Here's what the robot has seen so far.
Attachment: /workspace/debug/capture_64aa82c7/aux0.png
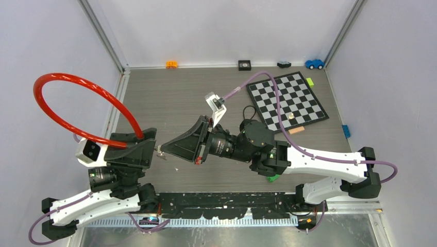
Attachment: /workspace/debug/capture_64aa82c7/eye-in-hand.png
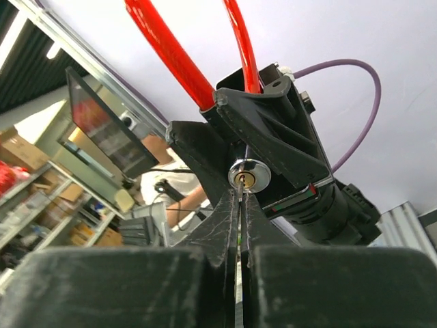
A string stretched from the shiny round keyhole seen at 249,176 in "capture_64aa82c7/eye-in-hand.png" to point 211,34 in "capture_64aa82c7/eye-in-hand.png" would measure 46.4 cm.
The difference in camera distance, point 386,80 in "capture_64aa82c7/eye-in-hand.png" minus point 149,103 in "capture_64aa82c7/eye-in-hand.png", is -12.2 cm.
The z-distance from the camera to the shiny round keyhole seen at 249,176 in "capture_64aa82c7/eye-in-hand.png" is 15.8 cm.
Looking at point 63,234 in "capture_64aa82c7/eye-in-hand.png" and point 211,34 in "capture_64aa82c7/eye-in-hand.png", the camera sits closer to point 211,34 in "capture_64aa82c7/eye-in-hand.png".
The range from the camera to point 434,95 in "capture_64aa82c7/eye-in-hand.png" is 51.6 cm.
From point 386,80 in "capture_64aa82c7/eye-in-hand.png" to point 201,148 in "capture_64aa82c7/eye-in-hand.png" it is 51.4 cm.
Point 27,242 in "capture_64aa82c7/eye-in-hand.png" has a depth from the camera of 317.7 cm.
